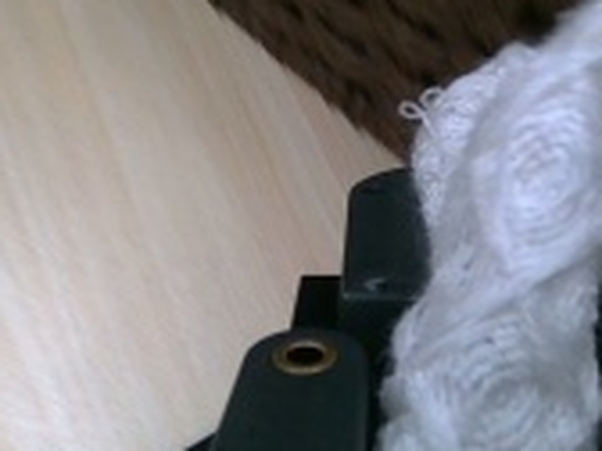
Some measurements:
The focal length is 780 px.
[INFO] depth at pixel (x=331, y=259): 15.7 centimetres
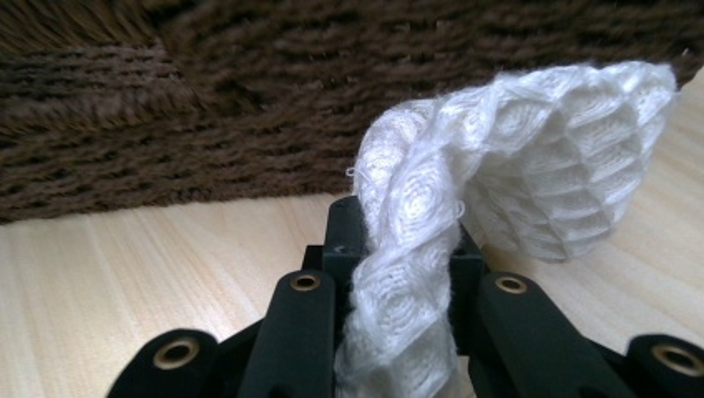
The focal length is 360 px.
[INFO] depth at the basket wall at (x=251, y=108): 11.8 centimetres
